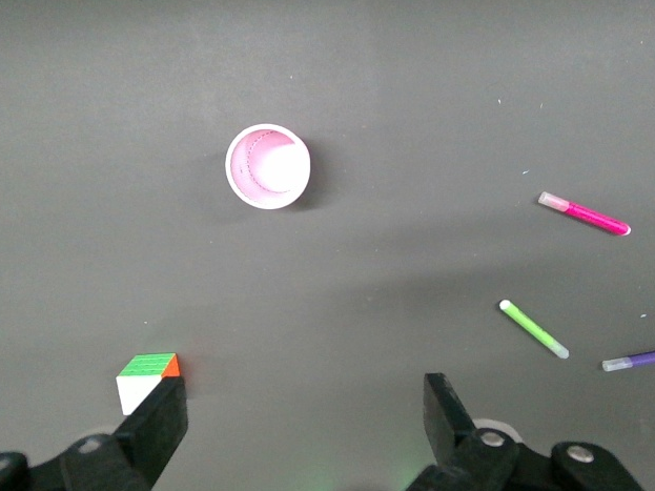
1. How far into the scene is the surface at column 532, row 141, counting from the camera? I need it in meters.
around 0.521 metres
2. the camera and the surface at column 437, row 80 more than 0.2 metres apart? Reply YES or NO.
YES
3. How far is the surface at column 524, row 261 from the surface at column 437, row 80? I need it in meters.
around 0.271 metres
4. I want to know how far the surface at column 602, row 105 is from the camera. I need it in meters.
around 0.509 metres
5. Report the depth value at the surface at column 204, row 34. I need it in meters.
around 0.491 metres
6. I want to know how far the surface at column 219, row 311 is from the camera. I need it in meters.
around 0.583 metres
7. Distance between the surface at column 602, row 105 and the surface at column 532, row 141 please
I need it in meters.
around 0.096 metres
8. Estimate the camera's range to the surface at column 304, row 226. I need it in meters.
around 0.551 metres
